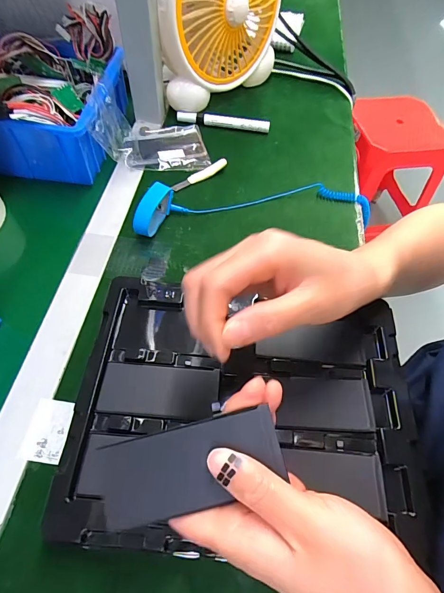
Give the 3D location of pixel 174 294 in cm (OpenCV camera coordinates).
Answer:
(-4.6, -0.2, 34.0)

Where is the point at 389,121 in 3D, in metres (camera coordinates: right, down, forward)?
(0.513, -0.535, 1.068)

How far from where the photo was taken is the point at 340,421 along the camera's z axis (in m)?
0.29

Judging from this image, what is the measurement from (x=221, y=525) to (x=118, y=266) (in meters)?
0.29

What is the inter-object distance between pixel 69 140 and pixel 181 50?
20.4 centimetres

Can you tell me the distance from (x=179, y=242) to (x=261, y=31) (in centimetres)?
37.6

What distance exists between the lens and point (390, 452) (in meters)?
0.27

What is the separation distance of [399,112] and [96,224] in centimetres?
105.4

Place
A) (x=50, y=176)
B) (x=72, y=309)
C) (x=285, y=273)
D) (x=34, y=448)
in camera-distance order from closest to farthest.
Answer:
(x=285, y=273), (x=34, y=448), (x=72, y=309), (x=50, y=176)

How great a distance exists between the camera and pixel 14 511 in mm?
271

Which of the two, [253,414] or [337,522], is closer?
[337,522]

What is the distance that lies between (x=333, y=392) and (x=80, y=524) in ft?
0.71

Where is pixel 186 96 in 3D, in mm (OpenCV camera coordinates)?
(-55, -309, 538)

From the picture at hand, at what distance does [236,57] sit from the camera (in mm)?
610

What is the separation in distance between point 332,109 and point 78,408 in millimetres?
581

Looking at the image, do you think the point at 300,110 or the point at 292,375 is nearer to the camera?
the point at 292,375

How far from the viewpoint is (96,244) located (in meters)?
0.41

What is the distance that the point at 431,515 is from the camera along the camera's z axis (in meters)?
0.25

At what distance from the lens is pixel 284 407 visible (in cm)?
29.1

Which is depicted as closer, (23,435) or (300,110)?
(23,435)

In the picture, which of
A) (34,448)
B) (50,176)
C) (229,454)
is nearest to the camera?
(229,454)

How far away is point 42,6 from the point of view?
46.6cm

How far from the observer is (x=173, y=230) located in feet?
1.40
